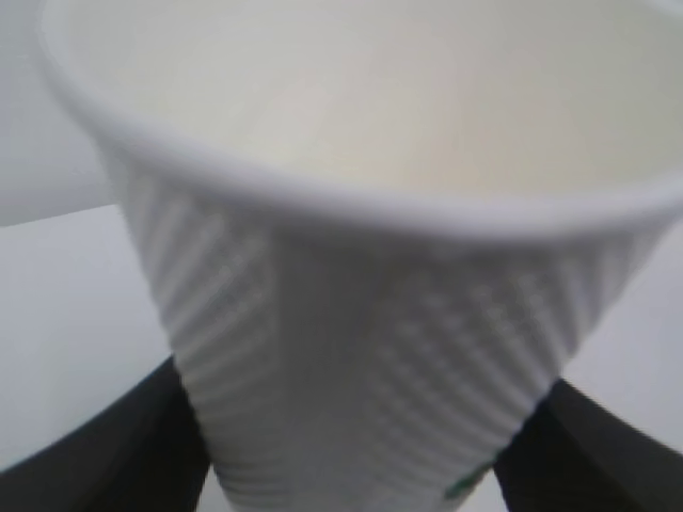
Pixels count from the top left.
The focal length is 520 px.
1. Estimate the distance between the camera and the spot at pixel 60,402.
193mm
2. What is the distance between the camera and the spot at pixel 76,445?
74mm
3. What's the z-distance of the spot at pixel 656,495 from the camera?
64mm
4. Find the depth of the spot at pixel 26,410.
189mm
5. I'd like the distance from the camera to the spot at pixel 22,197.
281mm
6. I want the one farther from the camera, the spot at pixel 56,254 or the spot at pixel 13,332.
the spot at pixel 56,254
